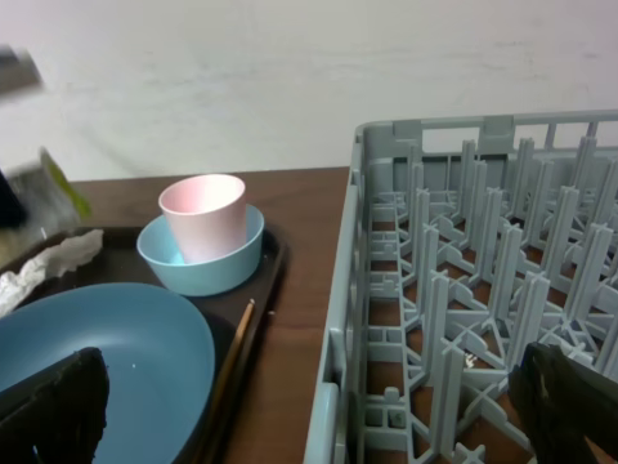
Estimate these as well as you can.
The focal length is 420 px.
Is a leftward sweep from the image centre the one that risks meeting the light blue bowl at (209, 277)?
1) no
2) yes
2) yes
Is the gripper's left side, from the camera's view, the side facing the pink cup?
1) yes
2) no
1) yes
